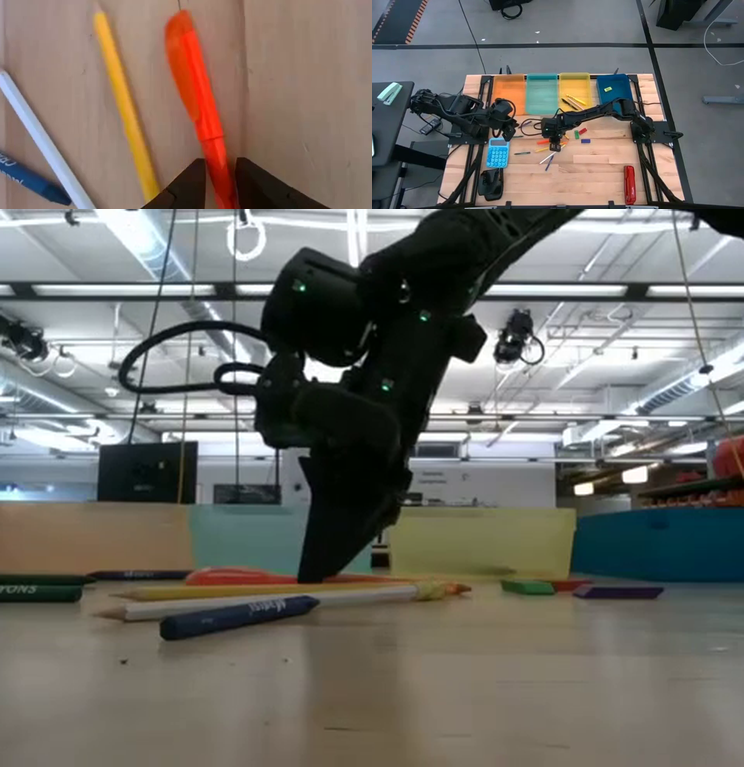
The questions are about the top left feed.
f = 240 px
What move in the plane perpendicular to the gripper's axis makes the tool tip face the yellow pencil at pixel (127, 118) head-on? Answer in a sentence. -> Before approaching the yellow pencil at pixel (127, 118), the arm must first move 1.8 inches to the left and 0.8 inches up.
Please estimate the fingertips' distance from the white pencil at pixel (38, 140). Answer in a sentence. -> The white pencil at pixel (38, 140) sits 3.7 inches from the gripper's fingertips.
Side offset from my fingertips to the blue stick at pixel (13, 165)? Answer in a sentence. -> Measured sideways from the fingers, the position of the blue stick at pixel (13, 165) is 4.2 inches to the left.
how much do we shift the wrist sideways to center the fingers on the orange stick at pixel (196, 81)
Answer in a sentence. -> Taken left-right from the claw, the orange stick at pixel (196, 81) is located 0.5 inches to the left.
